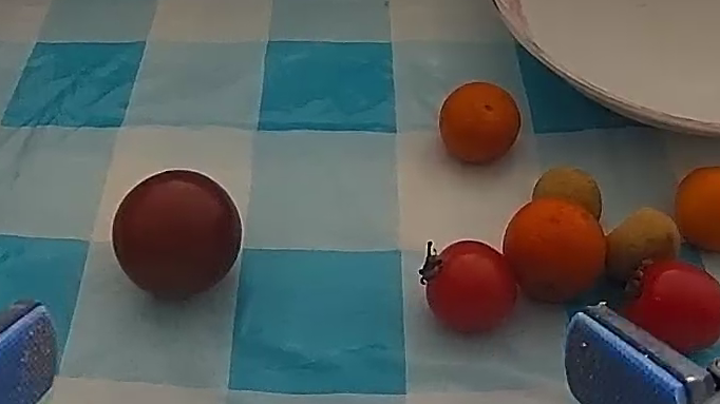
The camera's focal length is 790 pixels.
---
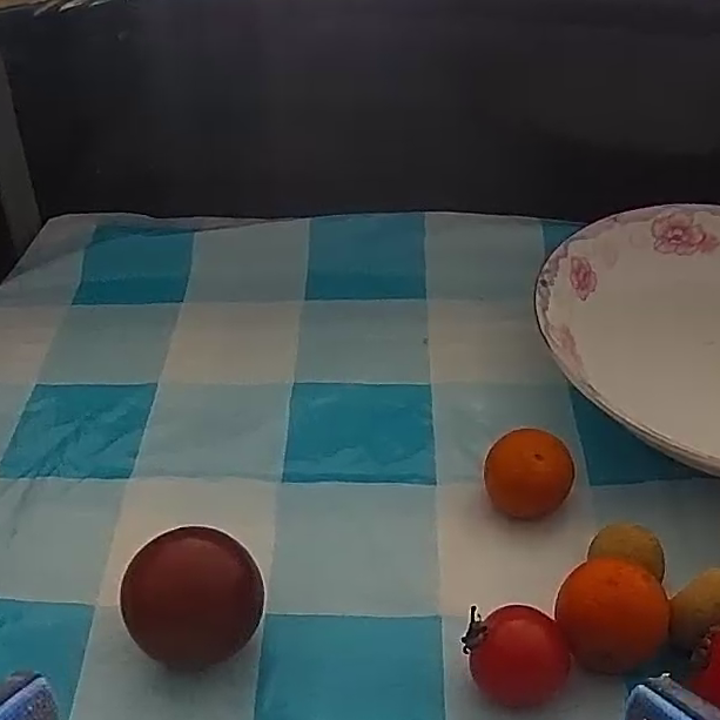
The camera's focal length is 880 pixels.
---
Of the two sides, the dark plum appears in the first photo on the left.
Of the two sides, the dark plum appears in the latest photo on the left.
